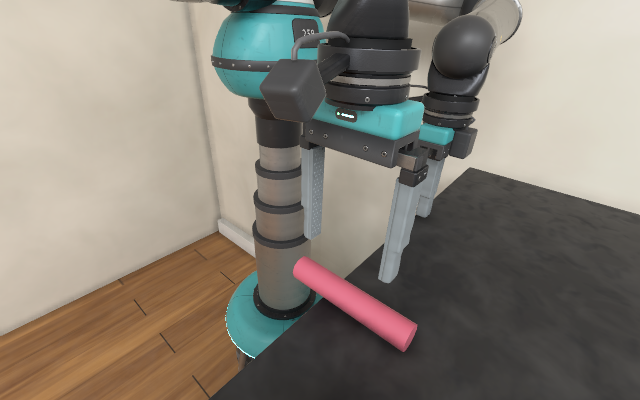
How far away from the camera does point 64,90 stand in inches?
42.88

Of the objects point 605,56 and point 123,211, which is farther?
point 123,211

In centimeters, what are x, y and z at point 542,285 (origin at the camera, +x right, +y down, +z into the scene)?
(26.7, 10.3, 36.0)

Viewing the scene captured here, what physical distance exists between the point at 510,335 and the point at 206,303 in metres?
1.338

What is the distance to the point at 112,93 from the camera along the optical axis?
3.944 ft

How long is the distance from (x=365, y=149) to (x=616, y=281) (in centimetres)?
39.4

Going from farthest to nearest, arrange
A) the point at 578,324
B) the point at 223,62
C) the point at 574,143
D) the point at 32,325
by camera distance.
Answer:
the point at 32,325 > the point at 574,143 > the point at 223,62 > the point at 578,324

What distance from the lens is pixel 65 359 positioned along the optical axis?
1.131m

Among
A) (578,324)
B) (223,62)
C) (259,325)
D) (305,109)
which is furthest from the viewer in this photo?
(259,325)

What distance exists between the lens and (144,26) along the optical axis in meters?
1.205

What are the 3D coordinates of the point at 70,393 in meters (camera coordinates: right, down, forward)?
(-0.858, 0.665, 1.029)

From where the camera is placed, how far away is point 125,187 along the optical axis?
136.4 centimetres

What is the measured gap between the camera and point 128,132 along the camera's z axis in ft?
4.248

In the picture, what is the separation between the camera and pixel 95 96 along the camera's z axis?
116.4cm

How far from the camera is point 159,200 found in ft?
4.948

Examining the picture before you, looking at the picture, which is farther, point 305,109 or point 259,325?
point 259,325

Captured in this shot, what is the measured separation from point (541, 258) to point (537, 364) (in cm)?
17.9

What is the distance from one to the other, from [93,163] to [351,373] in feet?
4.608

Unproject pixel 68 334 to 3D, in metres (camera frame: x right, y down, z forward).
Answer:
(-1.025, 0.548, 1.220)

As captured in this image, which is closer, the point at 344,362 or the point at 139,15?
the point at 344,362

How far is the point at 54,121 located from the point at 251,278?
36.75 inches

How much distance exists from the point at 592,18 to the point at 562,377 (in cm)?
61.7

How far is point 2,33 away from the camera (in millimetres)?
932
